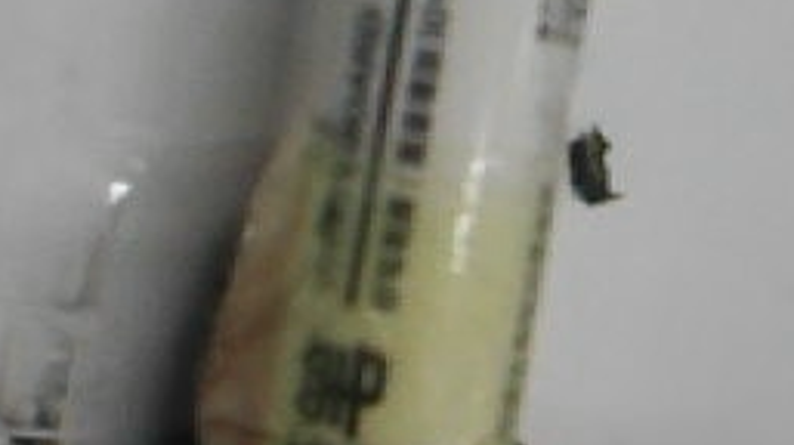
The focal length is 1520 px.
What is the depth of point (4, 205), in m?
0.121
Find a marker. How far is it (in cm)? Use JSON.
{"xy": [359, 384], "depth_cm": 9.4}
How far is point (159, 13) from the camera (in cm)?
12.2
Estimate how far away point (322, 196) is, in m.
0.096
